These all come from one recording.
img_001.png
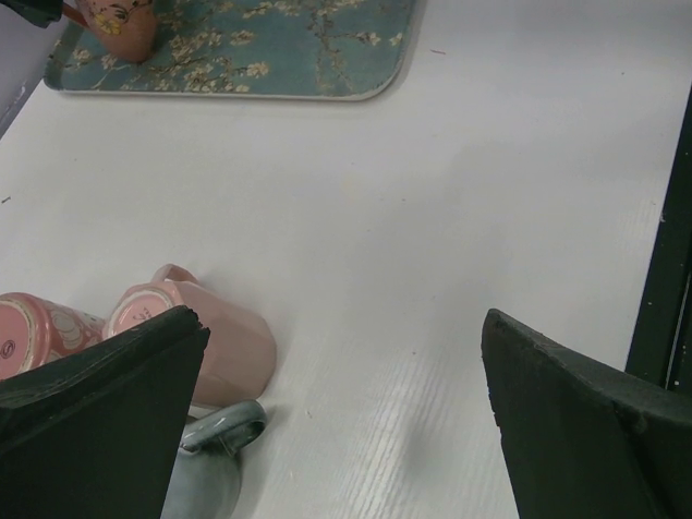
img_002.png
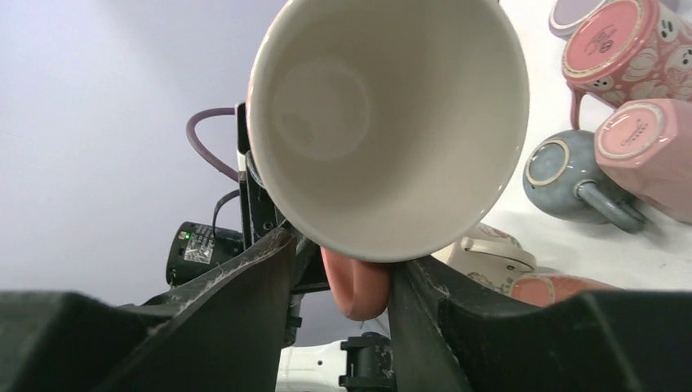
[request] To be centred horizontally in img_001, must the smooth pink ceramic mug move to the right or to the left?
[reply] right
